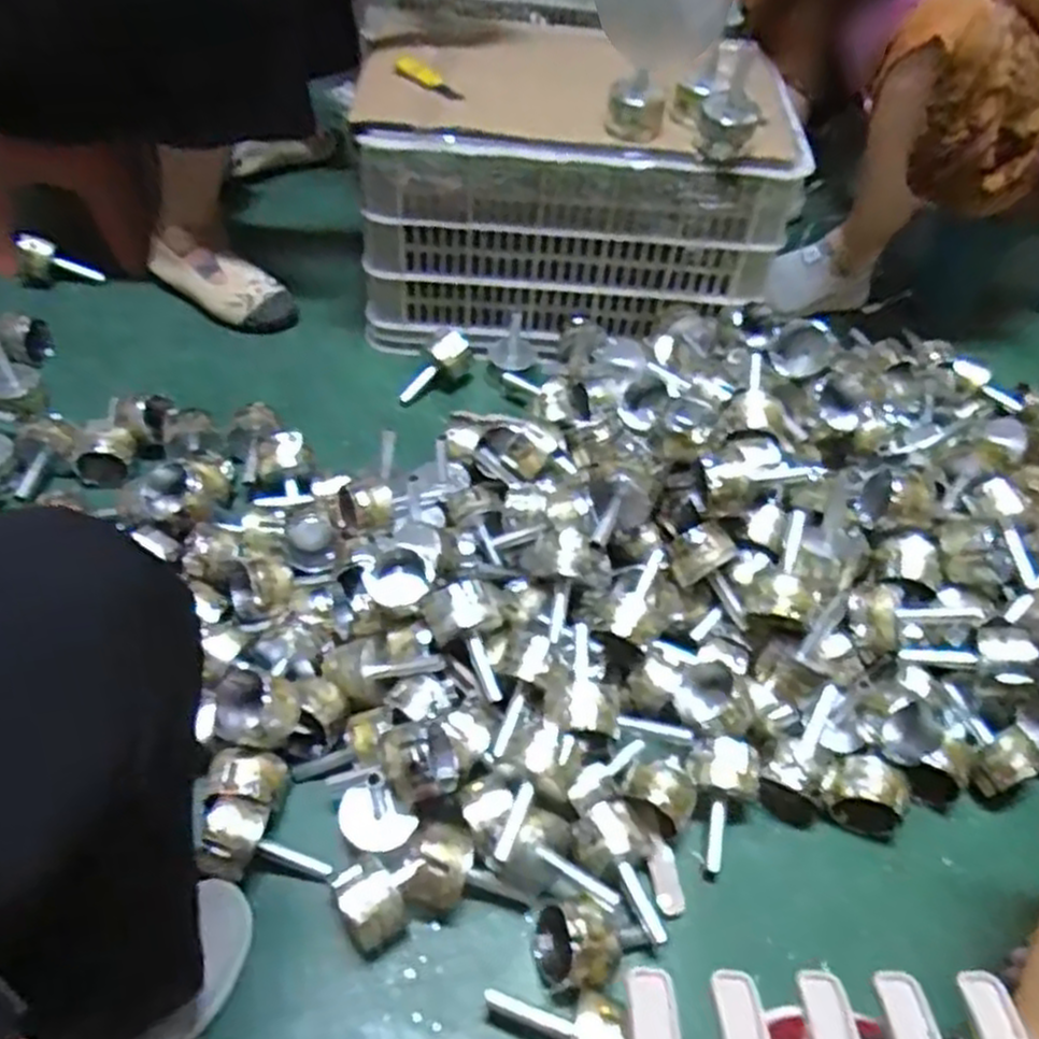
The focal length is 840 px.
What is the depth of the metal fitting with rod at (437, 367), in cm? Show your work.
Endpoints: (455, 329), (405, 407)
Actual size ≈ 11.7 cm
Size in pixels = sqrt((455 - 405)^2 + (407 - 329)^2) = 93 px
Distance from the camera = focal length * actual size / size in pixels = 840 * 11.7 / 93 = 105.7 cm
